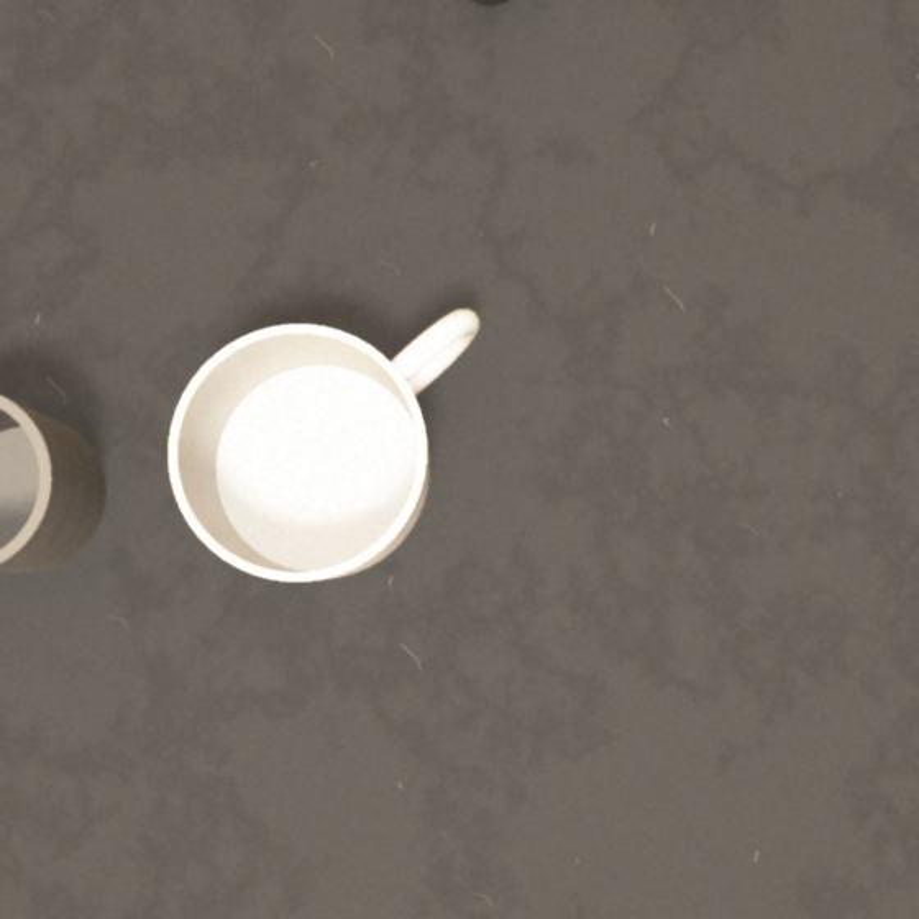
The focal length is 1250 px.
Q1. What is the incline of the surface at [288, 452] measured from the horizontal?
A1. 0 degrees

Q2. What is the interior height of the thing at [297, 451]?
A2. 7cm

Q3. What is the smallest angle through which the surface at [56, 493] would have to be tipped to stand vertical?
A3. 0 degrees

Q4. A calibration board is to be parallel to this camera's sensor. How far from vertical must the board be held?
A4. 85 degrees

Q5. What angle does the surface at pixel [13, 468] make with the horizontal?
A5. 0 degrees

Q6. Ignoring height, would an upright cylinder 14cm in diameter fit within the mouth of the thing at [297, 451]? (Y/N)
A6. N

